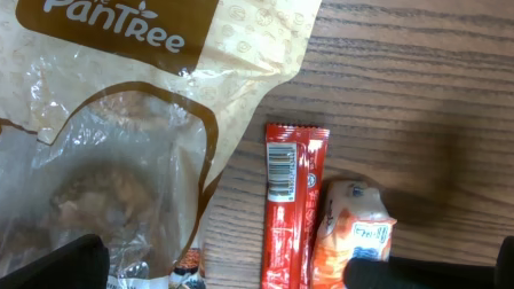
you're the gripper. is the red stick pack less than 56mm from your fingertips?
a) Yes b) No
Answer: b
